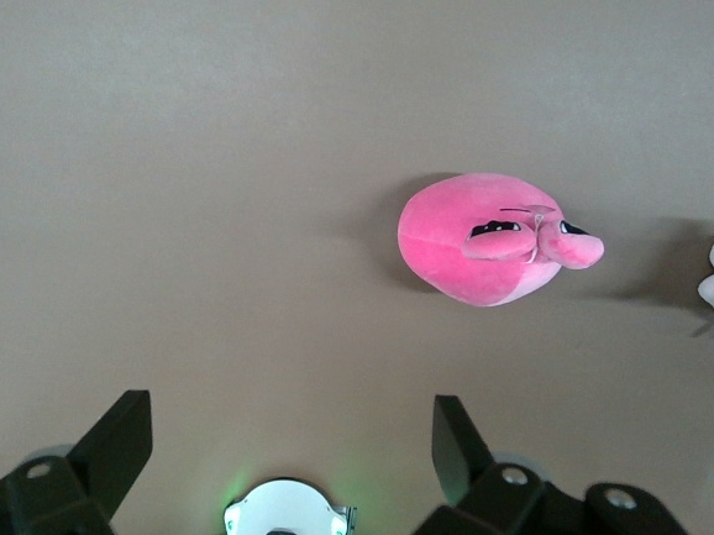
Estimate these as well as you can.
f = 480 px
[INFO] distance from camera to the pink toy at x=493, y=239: 423 mm
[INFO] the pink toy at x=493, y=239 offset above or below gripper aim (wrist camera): 43 mm up
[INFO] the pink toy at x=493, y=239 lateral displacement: 161 mm right
